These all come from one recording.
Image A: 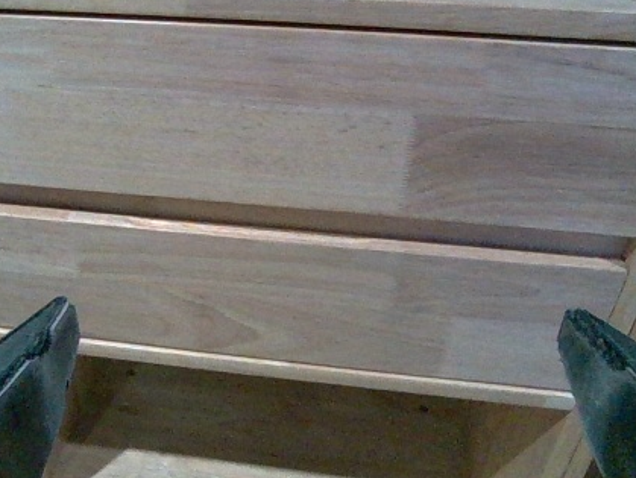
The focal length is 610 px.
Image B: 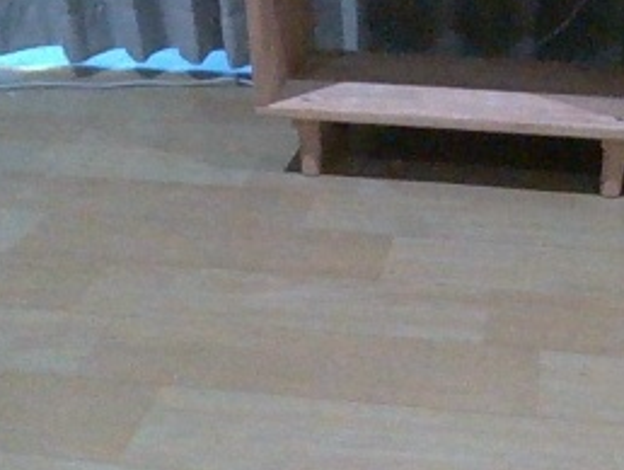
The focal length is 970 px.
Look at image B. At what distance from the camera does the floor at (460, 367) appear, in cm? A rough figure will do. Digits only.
102

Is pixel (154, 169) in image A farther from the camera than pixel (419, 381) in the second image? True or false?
false

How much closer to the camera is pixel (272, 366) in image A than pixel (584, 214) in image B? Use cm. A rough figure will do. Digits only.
80

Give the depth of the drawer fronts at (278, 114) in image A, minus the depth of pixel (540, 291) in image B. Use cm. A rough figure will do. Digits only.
-75

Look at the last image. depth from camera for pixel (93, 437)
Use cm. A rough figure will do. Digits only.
95

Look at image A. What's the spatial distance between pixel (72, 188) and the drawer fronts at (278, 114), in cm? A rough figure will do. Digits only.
17

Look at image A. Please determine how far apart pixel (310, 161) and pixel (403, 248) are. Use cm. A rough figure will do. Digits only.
10

